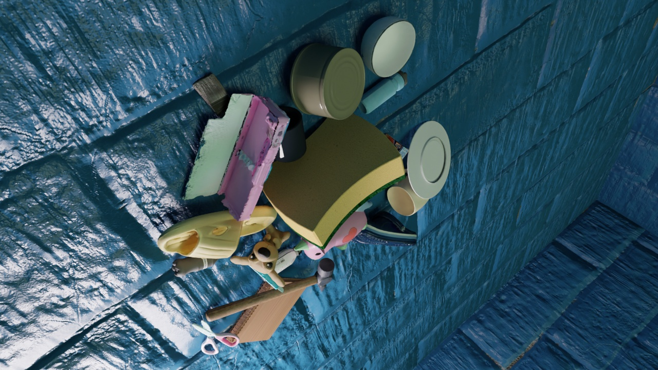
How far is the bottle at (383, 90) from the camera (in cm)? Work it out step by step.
Opposite edges: (359, 109), (406, 73)
Actual span ≈ 12.6 cm
Span in the image = √((406 − 359)² + (109 − 73)²) = 59 px
Focal length ≈ 470 px
Distance = focal length × actual span / span in the image = 470 × 12.6 / 59 = 100.4 cm
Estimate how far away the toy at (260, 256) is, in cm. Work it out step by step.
Opposite edges: (230, 258), (284, 285)
Actual span ≈ 13.5 cm
Span in the image = √((284 − 230)² + (285 − 258)²) = 60 px
Distance = focal length × actual span / span in the image = 470 × 13.5 / 60 = 105.8 cm
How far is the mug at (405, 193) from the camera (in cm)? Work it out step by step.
Opposite edges: (394, 185), (417, 211)
Actual span ≈ 9.7 cm
Span in the image = √((417 − 394)² + (211 − 185)²) = 35 px
Distance = focal length × actual span / span in the image = 470 × 9.7 / 35 = 130.3 cm
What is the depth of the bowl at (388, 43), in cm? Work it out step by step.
Opposite edges: (387, 16), (387, 77)
Actual span ≈ 11.7 cm
Span in the image = 77 − 16 = 61 px
Distance = focal length × actual span / span in the image = 470 × 11.7 / 61 = 90.1 cm
